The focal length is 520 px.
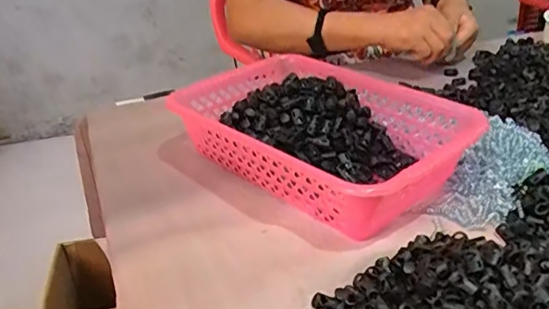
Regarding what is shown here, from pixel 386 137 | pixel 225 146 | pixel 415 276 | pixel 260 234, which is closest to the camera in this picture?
pixel 415 276

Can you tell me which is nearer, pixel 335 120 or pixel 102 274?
pixel 335 120

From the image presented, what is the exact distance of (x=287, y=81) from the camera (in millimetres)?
627

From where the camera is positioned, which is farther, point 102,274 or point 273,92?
point 102,274

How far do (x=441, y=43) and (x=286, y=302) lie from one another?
1.793 feet

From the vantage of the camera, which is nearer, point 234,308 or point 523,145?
point 234,308

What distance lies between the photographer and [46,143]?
1442 mm

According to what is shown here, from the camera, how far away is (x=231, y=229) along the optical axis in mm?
494

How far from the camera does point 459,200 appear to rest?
545 mm

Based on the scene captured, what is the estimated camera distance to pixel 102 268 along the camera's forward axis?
3.095 ft

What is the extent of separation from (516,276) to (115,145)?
47.2cm

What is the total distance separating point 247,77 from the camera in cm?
65.7

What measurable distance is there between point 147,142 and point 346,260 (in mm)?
316

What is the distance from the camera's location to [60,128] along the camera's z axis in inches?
57.07

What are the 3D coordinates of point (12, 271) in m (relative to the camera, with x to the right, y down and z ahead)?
(-0.714, 0.319, 1.406)

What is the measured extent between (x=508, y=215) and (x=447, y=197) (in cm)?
6.3

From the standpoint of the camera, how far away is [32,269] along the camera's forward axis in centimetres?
141.7

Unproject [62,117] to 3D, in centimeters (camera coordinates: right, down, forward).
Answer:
(-61.6, -10.6, 149.9)

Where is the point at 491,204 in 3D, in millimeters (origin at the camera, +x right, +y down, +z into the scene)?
(220, 51, 523)

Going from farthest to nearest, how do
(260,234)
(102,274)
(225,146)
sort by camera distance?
(102,274) > (225,146) > (260,234)

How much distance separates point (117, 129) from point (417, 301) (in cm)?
43.5

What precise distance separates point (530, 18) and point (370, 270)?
134.6 cm

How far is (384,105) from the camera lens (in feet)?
2.044
